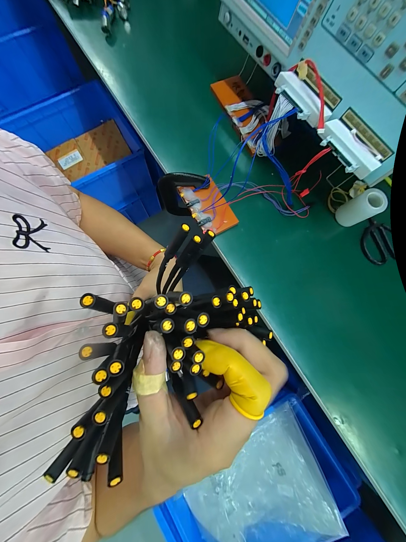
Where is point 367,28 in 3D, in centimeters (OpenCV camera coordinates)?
(20.0, -29.6, 23.2)

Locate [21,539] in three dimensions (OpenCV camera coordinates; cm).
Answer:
(-15.3, 22.5, 16.0)

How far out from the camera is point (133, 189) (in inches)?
34.02

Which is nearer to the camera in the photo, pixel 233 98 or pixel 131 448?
pixel 131 448

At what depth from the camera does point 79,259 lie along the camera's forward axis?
0.740ft

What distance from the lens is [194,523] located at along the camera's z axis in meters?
0.507

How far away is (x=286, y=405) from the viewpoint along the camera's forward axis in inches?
20.87

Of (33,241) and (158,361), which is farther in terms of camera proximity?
(33,241)

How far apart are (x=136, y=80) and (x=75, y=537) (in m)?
0.861

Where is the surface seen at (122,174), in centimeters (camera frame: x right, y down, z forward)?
(-32.6, -39.2, 77.4)

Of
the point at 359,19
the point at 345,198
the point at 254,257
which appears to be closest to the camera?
the point at 359,19

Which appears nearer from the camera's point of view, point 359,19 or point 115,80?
point 359,19

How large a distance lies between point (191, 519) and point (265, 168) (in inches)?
35.52

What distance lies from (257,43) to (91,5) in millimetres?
453

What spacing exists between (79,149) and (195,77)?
601 millimetres

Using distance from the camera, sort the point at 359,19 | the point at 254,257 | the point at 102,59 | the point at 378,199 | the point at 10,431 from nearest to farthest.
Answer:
the point at 10,431 < the point at 359,19 < the point at 378,199 < the point at 102,59 < the point at 254,257

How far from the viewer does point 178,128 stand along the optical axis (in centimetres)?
66.8

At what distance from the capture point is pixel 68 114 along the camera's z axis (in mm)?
781

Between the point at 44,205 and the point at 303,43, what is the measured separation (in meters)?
0.426

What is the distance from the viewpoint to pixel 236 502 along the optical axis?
0.504 m

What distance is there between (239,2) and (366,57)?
245mm

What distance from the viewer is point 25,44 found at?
0.820 metres

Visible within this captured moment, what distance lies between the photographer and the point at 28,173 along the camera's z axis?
0.215m
